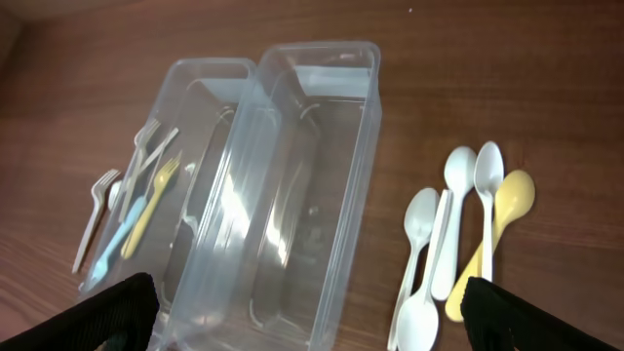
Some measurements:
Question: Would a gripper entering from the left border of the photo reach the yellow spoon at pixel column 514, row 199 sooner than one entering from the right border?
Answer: no

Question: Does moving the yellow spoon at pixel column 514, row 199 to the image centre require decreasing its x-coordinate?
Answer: yes

